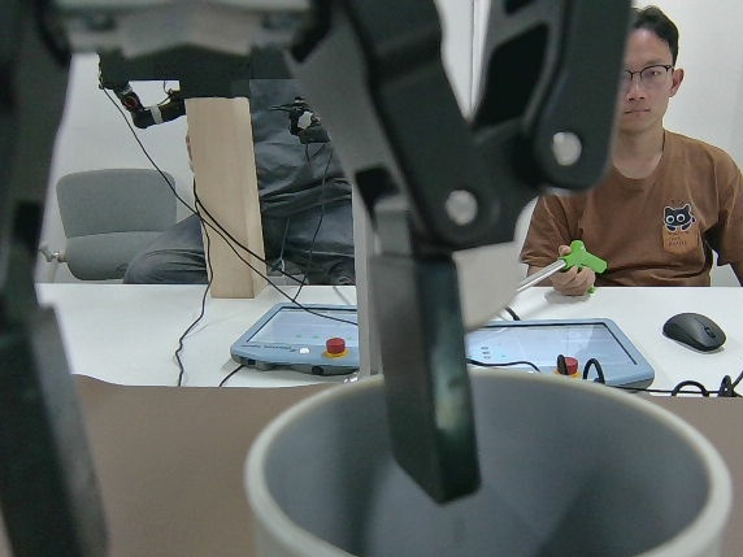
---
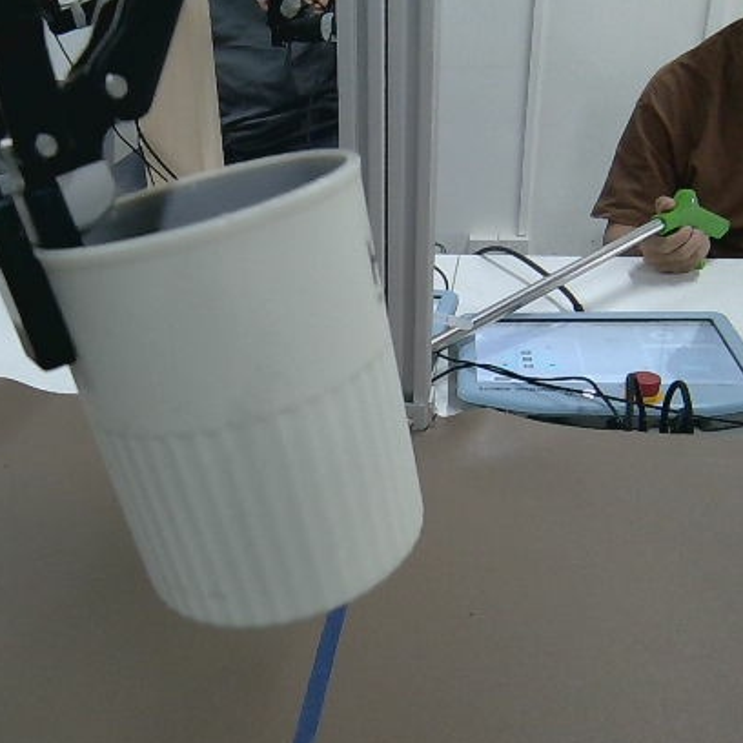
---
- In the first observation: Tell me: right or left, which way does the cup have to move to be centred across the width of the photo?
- left
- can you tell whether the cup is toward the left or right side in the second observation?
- left
